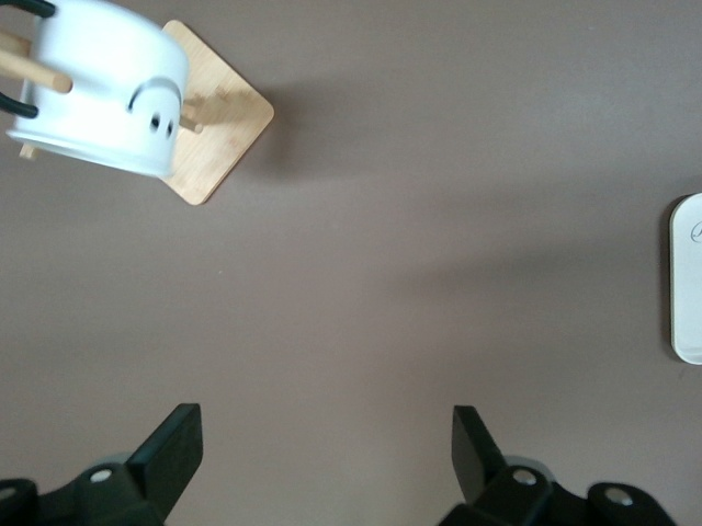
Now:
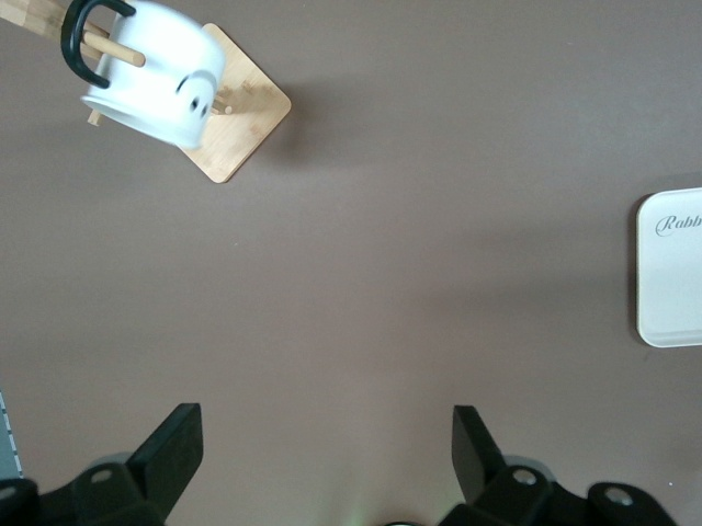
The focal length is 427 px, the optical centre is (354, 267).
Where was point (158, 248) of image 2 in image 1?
[132, 280]
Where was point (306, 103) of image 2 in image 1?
[292, 108]
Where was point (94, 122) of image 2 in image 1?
[29, 155]
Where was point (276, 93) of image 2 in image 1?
[256, 99]
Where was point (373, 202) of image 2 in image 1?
[373, 218]
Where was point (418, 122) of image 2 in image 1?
[421, 125]
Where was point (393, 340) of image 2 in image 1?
[402, 369]
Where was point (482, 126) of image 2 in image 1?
[493, 127]
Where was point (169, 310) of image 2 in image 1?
[149, 349]
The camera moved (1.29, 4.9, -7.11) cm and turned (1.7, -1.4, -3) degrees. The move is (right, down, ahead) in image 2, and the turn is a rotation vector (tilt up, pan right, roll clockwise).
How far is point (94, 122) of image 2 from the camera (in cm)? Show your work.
Same point in image 1: (29, 155)
Lens distortion: small
Corrected for the turn = (29, 155) rotated by (-1.7, 1.4, 3) degrees = (53, 154)
Disparity in x = 53 − 94 = -41 px
Pixels from centre = 53 − 354 = -301 px
Depth = (focal length × move right − pixels from centre × move ahead) / disparity = (427 × 1.29 − (-301) × (-7.11)) / (-41) = (550.83 − 2140.11) / (-41) = -1589.28 / (-41) = 38.8 cm
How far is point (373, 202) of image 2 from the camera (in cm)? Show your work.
Same point in image 1: (373, 218)
Lens distortion: small
Corrected for the turn = (373, 218) rotated by (-1.7, 1.4, 3) degrees = (386, 232)
Disparity in y = 232 − 202 = 30 px
Pixels from centre = 232 − 267 = -35 px
Depth = (focal length × move down − pixels from centre × move ahead) / disparity = (427 × 4.9 − (-35) × (-7.11)) / 30 = (2092.3 − 248.85) / 30 = 1843.45 / 30 = 61.4 cm
